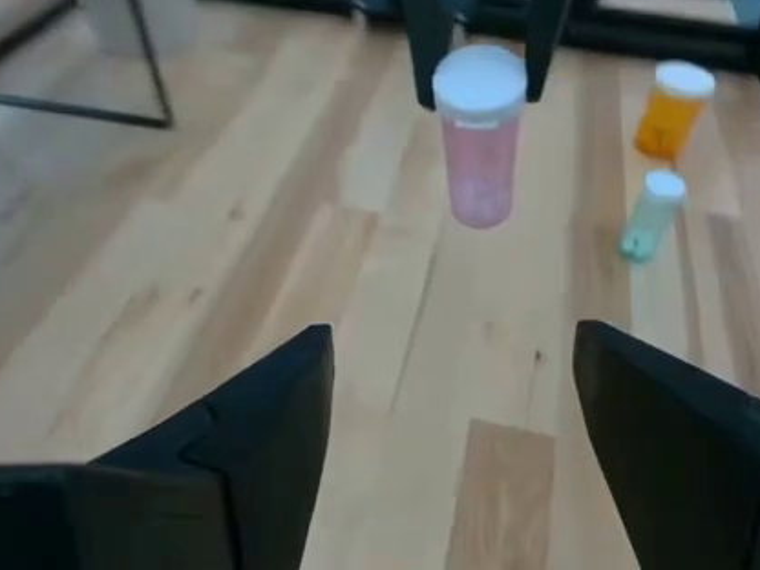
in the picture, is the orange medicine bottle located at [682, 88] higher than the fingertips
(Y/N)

Y.

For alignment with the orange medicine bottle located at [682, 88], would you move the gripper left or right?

Right.

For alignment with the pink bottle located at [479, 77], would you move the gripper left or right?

Right.

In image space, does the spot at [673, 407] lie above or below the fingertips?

Below.

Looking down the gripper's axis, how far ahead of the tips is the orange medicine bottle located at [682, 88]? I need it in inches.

14.6 in.

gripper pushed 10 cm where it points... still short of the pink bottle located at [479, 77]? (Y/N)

N.

